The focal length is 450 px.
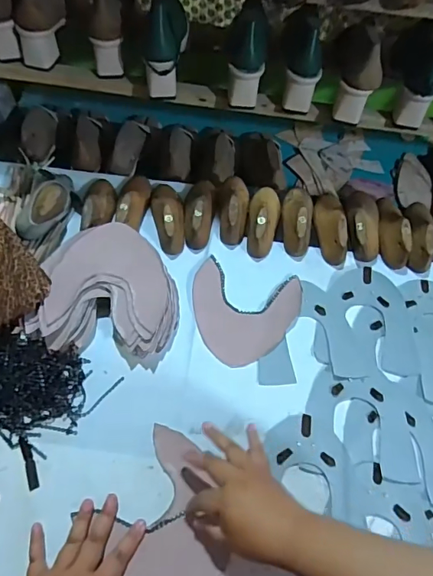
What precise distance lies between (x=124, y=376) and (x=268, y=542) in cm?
29.0

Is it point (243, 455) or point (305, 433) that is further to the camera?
point (305, 433)

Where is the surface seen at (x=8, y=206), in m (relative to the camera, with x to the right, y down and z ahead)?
(-0.331, -0.130, 0.720)

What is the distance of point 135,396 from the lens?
613 mm

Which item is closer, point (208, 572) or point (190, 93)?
point (208, 572)

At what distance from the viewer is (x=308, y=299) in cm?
70.0

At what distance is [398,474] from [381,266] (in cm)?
31.7

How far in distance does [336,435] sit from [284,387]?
0.298 ft

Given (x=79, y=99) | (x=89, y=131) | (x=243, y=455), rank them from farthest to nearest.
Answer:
1. (x=79, y=99)
2. (x=89, y=131)
3. (x=243, y=455)

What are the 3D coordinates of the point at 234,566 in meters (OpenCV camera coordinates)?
(0.021, 0.319, 0.516)

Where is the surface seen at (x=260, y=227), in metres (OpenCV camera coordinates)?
(0.069, -0.095, 0.708)

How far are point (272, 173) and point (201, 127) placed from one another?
304 millimetres

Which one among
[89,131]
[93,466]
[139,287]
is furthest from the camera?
[89,131]

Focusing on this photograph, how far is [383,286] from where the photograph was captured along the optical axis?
0.713m

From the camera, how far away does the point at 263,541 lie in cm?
43.2

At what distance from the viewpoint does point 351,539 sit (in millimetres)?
413

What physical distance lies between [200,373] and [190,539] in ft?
0.669

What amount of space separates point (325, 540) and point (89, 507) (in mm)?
277

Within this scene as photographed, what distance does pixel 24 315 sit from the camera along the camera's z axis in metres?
0.620

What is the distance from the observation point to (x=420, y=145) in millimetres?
1093

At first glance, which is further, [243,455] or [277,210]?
[277,210]

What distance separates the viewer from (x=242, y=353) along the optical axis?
65.4 cm

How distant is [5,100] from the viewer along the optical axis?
954 mm
